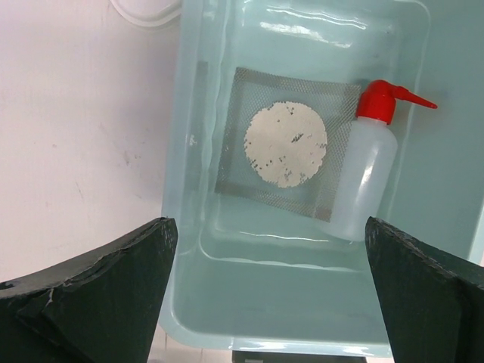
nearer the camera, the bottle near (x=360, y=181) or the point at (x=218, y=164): bottle near (x=360, y=181)
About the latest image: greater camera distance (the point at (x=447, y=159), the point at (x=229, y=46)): point at (x=229, y=46)
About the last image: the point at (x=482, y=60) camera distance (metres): 0.211
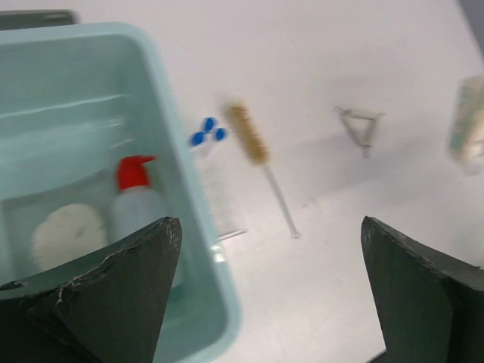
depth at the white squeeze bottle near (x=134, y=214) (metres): 0.353
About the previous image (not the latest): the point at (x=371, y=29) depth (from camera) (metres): 0.315
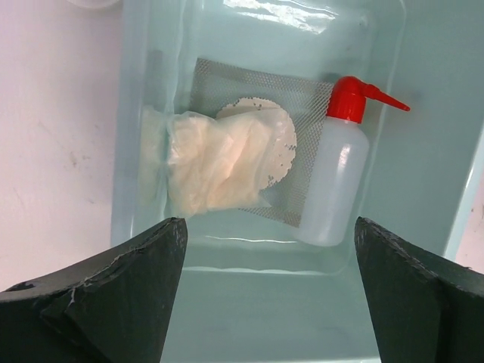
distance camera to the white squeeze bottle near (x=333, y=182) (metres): 0.282
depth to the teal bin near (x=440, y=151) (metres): 0.214
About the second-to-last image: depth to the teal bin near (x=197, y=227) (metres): 0.281
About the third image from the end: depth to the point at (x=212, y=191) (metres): 0.344
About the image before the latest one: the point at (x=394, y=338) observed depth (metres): 0.104
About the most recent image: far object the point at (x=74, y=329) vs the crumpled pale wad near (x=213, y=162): crumpled pale wad near (x=213, y=162)
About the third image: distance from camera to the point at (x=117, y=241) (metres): 0.173
